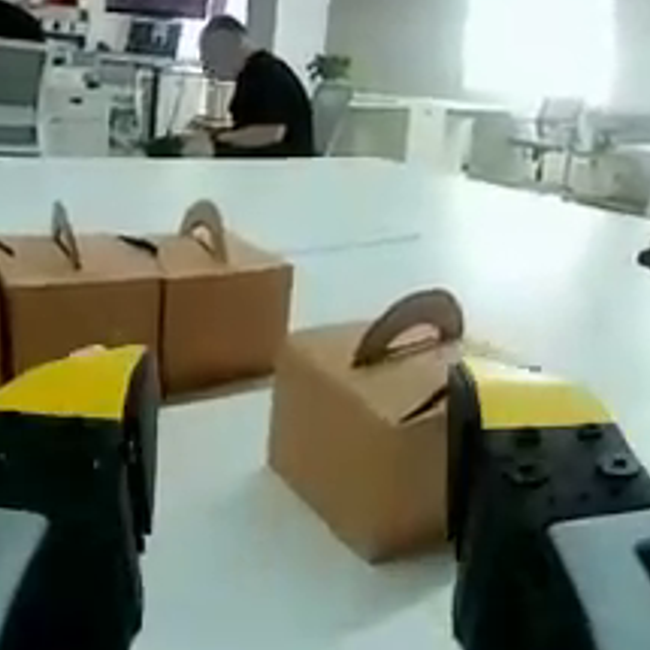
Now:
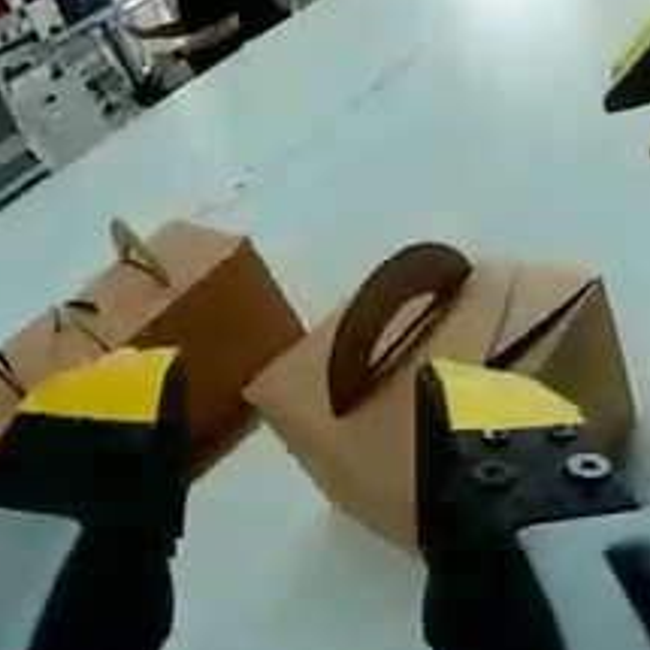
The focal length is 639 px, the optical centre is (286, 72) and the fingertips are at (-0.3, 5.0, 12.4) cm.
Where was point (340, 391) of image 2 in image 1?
[363, 356]
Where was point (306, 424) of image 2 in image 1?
[327, 372]
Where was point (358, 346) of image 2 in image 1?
[386, 333]
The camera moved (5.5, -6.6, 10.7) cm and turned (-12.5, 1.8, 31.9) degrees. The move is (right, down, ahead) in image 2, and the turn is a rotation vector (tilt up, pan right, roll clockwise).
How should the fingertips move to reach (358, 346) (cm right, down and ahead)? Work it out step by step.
In image 1: (386, 333)
Lens distortion: noticeable, but triangulation still works here
Without the rotation = (386, 333) rotated by (12.5, -1.8, -31.9) degrees = (441, 107)
Disparity in y = 107 - 346 = -239 px
Pixels from centre = 107 - 72 = 35 px
Depth = (focal length × move down - pixels from centre × move ahead) / disparity = (639 × (-6.6) - 35 × 10.7) / (-239) = (-4217.4 - 374.5) / (-239) = -4591.9 / (-239) = 19.2 cm
Right of the camera ≈ 2.3 cm
Down from the camera ≈ 8.8 cm
From the fingertips = (right, down, depth) - fingertips = (2.3, 8.8, 19.2) - (-0.3, 5.0, 12.4) = (2.6, 3.8, 6.8) cm
If I closed now, would that point be between the fingertips? no
